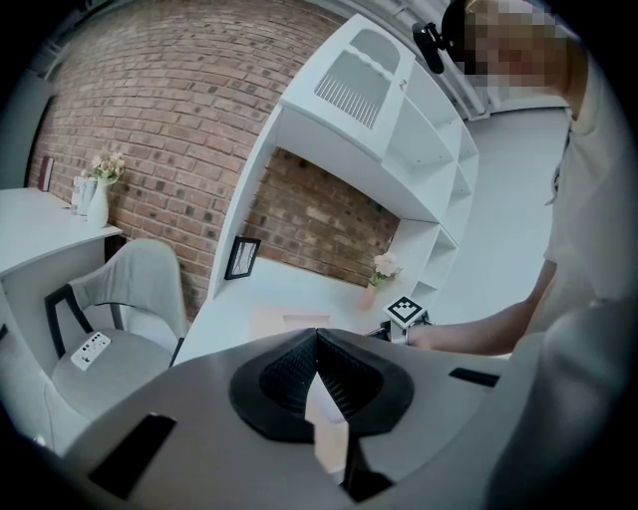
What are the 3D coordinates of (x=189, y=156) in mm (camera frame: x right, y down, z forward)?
(-514, -399, 437)

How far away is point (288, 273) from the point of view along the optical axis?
62.8cm

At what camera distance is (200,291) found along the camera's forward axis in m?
0.598

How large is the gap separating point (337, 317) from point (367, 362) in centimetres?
51.1

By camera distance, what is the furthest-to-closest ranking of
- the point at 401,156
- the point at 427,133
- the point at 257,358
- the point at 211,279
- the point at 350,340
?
the point at 401,156, the point at 427,133, the point at 211,279, the point at 350,340, the point at 257,358

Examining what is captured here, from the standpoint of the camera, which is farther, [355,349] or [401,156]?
[401,156]

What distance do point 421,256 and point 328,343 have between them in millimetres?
672

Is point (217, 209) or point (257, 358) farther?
point (217, 209)

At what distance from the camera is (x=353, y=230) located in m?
0.762

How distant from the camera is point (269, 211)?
0.610 metres

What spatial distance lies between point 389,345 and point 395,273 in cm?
59.7

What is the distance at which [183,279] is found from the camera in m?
0.557

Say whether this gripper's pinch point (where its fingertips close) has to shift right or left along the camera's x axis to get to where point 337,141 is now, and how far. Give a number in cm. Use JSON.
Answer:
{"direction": "right", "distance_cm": 4.7}

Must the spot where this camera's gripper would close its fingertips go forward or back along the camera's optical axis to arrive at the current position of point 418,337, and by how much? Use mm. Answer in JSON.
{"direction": "forward", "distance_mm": 108}

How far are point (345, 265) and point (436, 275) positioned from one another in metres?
0.529

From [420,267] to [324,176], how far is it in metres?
0.585

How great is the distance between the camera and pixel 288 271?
626mm

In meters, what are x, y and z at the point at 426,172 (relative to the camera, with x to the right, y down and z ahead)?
(0.562, -0.424, 0.619)

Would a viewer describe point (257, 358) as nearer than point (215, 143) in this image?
Yes

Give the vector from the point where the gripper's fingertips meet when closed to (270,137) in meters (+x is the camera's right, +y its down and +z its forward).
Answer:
(-0.128, -0.359, 0.215)

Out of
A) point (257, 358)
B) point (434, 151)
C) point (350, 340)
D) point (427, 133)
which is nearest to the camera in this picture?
point (257, 358)

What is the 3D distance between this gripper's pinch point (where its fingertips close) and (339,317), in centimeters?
47.9

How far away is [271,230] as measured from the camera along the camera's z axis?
2.079 ft

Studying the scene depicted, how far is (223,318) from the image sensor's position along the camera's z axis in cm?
30.2

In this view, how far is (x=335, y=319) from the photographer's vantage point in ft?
1.703

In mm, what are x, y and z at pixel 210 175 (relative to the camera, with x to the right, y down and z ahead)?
(-425, -319, 492)

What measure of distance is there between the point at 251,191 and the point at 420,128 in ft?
2.312
